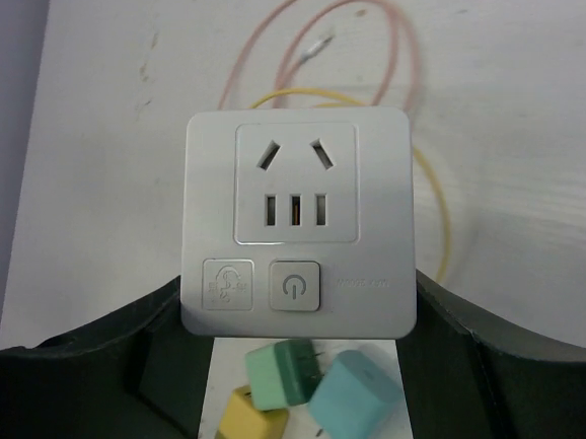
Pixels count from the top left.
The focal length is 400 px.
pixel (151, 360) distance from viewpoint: 3 inches.
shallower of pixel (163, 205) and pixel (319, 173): Pixel (319, 173).
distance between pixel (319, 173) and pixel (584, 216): 6 inches.
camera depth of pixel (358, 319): 4 inches.
